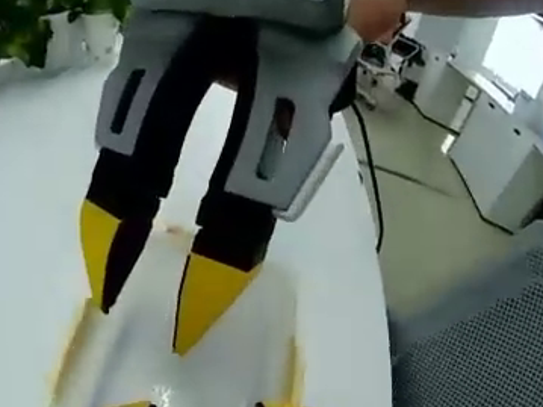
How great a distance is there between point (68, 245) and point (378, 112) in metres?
2.883

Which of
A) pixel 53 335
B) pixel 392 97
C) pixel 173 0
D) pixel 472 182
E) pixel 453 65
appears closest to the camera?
pixel 173 0

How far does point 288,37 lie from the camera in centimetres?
9.8

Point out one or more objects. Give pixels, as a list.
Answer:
- mesh-backed chair (502, 401)
- potted plant (34, 0)

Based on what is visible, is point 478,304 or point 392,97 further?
point 392,97

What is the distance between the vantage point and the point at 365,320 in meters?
0.262

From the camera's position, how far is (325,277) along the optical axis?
28.5 centimetres

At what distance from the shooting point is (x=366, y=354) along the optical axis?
237 millimetres

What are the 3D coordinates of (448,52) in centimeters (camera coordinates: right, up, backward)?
(182.3, 157.4, -261.8)

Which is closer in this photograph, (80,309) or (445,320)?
(80,309)

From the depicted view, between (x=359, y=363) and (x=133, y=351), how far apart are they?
0.176m

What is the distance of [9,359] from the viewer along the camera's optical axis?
15.1 cm

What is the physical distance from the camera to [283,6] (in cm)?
8.3

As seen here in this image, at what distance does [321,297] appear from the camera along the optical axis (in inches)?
10.53

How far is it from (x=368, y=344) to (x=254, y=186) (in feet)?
0.681

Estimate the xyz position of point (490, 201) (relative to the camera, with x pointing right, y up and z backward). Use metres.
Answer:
(1.684, 0.086, -2.030)

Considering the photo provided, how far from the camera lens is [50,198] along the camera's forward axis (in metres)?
0.266

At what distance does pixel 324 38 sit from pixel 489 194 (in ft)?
8.440
